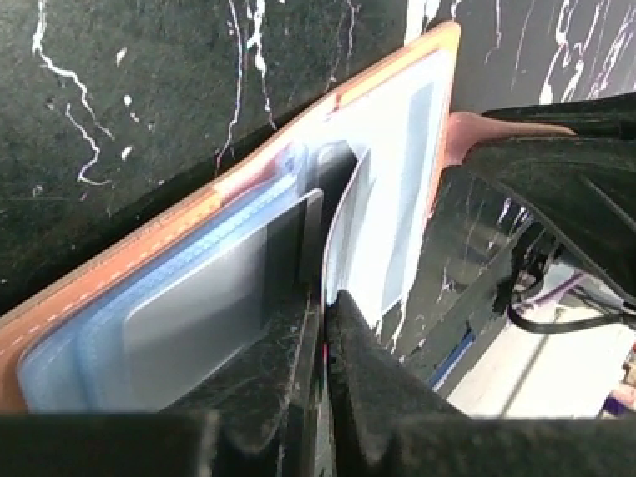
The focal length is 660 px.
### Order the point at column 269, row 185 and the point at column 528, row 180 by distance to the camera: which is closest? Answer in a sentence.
The nearer one is the point at column 269, row 185.

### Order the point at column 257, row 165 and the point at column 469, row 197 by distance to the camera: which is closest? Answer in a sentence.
The nearer one is the point at column 257, row 165.

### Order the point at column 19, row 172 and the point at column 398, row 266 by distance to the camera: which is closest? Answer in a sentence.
The nearer one is the point at column 19, row 172.

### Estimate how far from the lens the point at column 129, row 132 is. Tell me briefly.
Maybe 0.105 meters.

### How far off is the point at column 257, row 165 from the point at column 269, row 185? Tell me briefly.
Around 0.006 meters, point to point.

